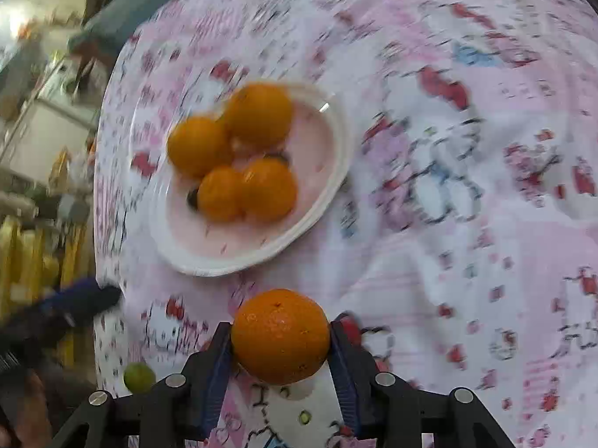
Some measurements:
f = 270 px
Let's figure out how wide the small orange at <270, 189> is. [centimetres] Round it.

4 cm

The small orange at <270, 189> or the pink cartoon-print cloth at <475, 249>: which one is nearer the camera?

The pink cartoon-print cloth

If I drew a straight line from the small orange at <270, 189> to the pink cartoon-print cloth at <475, 249>, how long would it be? [centimetres] Round it.

14 cm

